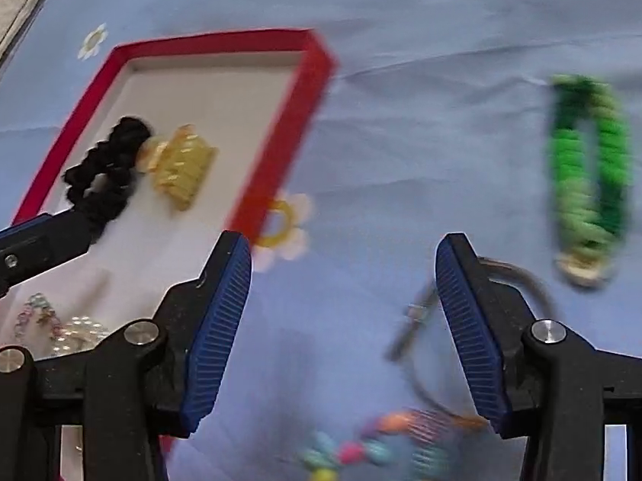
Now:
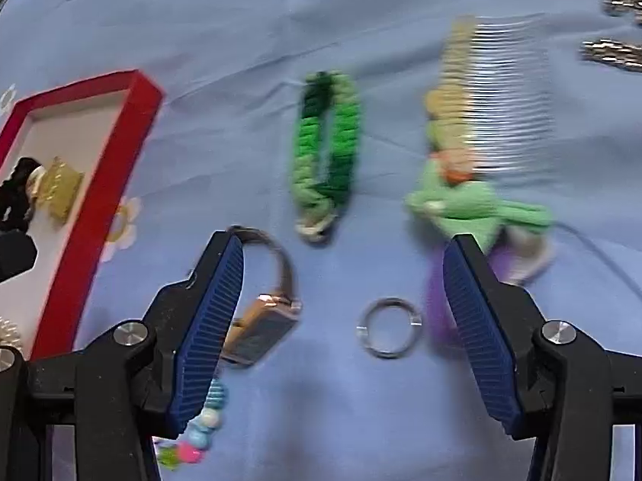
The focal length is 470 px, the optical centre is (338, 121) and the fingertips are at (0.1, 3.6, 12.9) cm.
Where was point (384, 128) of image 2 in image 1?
out of view
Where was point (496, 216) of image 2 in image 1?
out of view
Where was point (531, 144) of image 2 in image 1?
out of view
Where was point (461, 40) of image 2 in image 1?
out of view
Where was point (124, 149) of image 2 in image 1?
[291, 128]
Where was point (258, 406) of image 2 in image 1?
[494, 480]
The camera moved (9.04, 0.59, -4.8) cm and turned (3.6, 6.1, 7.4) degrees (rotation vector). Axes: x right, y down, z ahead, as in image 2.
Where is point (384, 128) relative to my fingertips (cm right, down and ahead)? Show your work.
Match in image 1: out of view, so can't triangulate
Estimated depth ≈ 21.9 cm
Right of the camera = (x - centre x) × depth / focal length = (384 - 338) × 21.9 / 470 = 2.1 cm
Down from the camera = (y - centre y) × depth / focal length = (128 - 121) × 21.9 / 470 = 0.3 cm
Offset = (right, down, depth) - fingertips = (2.1, 0.3, 21.9) - (0.1, 3.6, 12.9) = (2.0, -3.3, 9.0) cm
Would closing now pinch that exact spot? no
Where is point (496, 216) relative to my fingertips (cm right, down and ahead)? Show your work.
Match in image 1: out of view, so can't triangulate
Estimated depth ≈ 14.2 cm
Right of the camera ≈ 5.1 cm
Down from the camera ≈ 3.1 cm
Offset = (right, down, depth) - fingertips = (5.1, 3.1, 14.2) - (0.1, 3.6, 12.9) = (5.0, -0.5, 1.3) cm
Would closing now pinch that exact spot? maybe
